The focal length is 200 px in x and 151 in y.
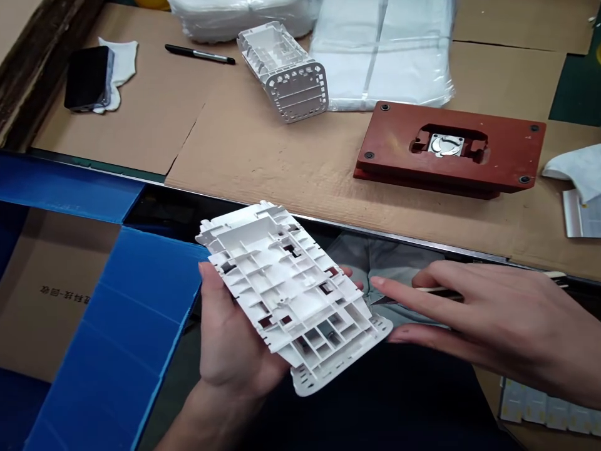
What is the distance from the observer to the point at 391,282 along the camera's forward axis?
0.485ft

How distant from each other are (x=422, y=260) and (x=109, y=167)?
0.576 metres

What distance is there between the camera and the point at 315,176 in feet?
1.038

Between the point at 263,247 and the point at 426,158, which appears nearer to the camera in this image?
the point at 263,247

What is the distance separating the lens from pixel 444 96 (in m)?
0.277

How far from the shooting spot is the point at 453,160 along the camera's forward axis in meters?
0.221

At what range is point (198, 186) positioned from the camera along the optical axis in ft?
1.130

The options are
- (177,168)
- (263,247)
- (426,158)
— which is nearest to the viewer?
(263,247)

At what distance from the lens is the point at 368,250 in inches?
16.12

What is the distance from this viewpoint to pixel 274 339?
14.4 centimetres

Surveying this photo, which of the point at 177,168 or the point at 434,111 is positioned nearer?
the point at 434,111

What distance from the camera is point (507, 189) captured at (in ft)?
0.722

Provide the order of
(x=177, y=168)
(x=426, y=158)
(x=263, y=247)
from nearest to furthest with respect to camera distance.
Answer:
(x=263, y=247) < (x=426, y=158) < (x=177, y=168)

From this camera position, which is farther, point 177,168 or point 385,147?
point 177,168

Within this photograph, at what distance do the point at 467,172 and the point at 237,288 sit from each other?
0.961 feet

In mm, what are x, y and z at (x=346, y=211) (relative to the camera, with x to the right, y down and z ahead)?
(71, -27, 297)

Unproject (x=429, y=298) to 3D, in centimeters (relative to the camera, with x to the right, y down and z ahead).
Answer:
(8.5, 6.4, 12.4)

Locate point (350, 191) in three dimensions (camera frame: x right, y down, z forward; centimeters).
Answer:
(7.9, -6.9, 30.3)

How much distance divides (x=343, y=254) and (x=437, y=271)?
29.1 centimetres

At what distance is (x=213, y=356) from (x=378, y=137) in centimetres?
32.3

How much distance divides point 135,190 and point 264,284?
1.292ft

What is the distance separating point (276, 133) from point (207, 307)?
1.098 feet

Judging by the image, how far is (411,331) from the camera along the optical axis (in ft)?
0.434
